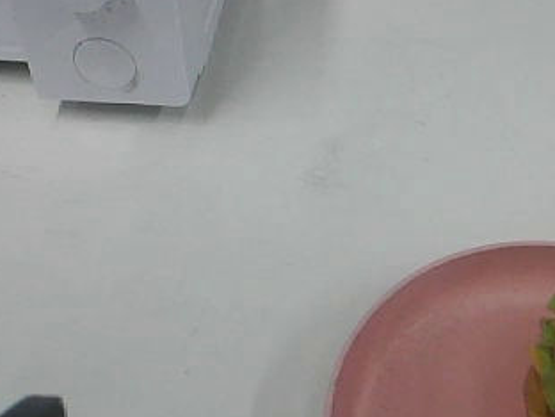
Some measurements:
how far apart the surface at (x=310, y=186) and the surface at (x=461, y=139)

9.7 cm

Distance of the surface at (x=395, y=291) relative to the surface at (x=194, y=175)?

15.7 cm

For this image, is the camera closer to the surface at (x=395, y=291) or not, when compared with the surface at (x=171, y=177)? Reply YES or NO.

YES

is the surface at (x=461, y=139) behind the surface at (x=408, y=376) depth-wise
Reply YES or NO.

YES

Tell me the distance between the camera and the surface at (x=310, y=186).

50.4 cm

